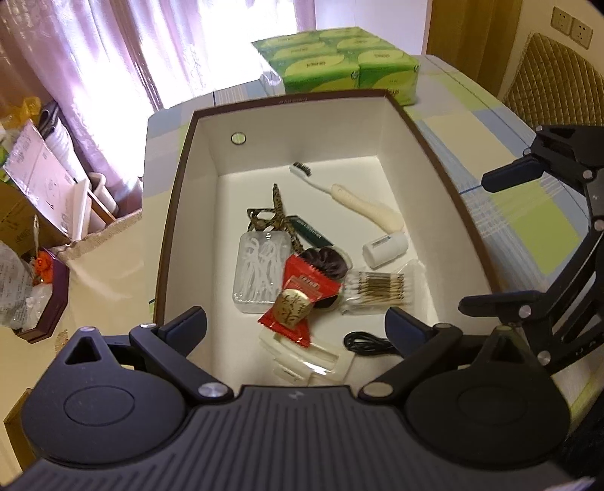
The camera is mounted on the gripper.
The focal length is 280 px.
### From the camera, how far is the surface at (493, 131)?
Roughly 43.0cm

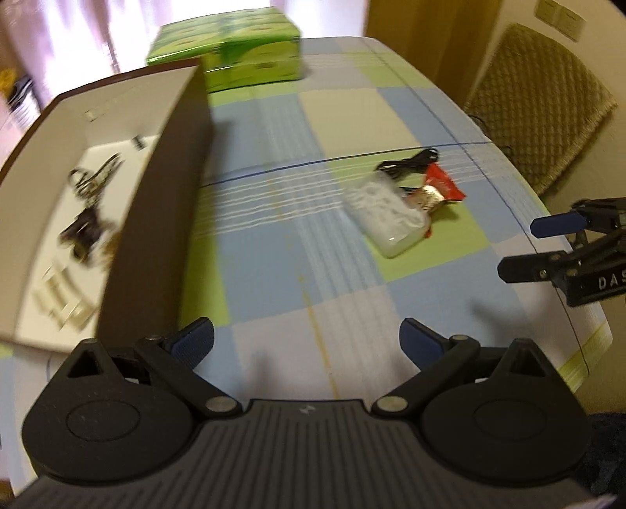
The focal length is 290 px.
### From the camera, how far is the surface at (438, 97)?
Roughly 46.5cm

